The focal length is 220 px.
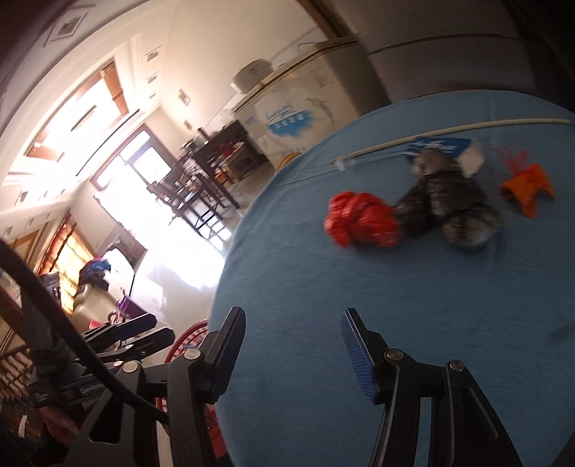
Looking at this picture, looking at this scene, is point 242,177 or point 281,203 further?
point 242,177

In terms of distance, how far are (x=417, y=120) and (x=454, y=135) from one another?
0.117m

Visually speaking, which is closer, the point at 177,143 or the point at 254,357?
the point at 254,357

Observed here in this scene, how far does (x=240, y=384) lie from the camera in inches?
7.33

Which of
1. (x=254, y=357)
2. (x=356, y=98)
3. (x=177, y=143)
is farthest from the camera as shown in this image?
(x=177, y=143)

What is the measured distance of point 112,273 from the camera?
2.569 m

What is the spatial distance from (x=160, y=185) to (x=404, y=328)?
2946 millimetres

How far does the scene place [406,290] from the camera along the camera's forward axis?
0.522 feet

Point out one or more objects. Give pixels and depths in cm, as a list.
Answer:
- red bag (363, 219): 18.9 cm
- cloth (395, 287): 16.7 cm

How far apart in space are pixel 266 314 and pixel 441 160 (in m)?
0.239

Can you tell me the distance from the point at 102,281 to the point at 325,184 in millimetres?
3243

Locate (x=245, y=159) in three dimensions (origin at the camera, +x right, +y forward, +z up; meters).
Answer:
(-0.716, 3.206, 1.472)

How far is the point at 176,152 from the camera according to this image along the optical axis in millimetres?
4307

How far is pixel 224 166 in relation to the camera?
3.142 m

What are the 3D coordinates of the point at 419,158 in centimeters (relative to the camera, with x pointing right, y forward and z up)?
(12.8, 17.8, 9.4)

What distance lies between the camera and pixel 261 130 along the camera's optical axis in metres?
1.444

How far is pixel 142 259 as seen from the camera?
382.8cm

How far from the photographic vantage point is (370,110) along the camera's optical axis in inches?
33.14
